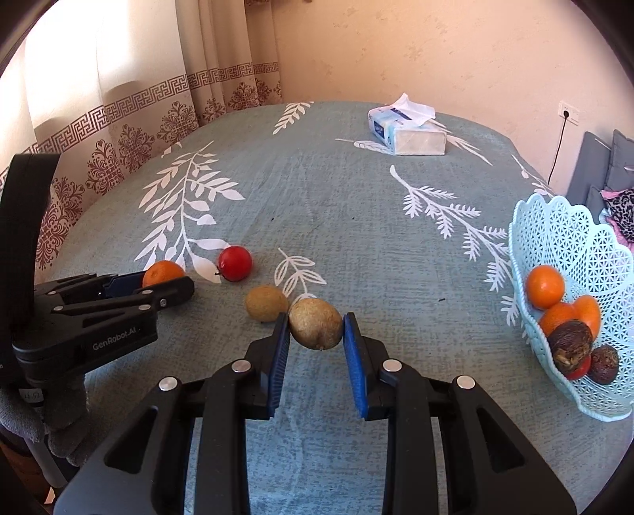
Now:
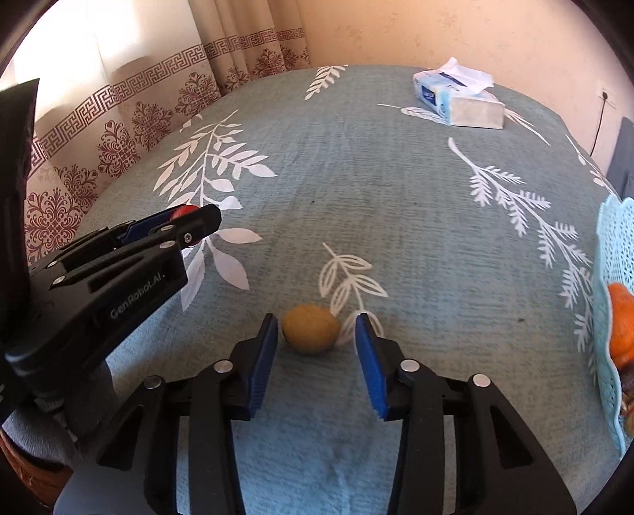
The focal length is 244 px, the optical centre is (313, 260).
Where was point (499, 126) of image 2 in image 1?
[442, 152]
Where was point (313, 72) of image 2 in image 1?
[282, 108]
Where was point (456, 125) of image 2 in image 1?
[400, 154]
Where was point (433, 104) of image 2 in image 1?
[382, 137]
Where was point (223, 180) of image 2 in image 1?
[200, 202]
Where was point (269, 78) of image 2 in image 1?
[243, 111]
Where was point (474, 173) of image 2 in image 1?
[409, 193]
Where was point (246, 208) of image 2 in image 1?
[219, 223]
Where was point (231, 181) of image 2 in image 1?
[207, 202]
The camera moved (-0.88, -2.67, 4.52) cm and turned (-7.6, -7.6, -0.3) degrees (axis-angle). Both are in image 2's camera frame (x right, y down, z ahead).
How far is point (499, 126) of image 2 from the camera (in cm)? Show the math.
Same point in image 1: (442, 152)
Lens distortion: too large to triangulate
Estimated depth ≈ 21.6 cm
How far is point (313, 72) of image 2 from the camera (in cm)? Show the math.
Same point in image 1: (282, 108)
Lens distortion: too large to triangulate
Estimated depth ≈ 40.5 cm
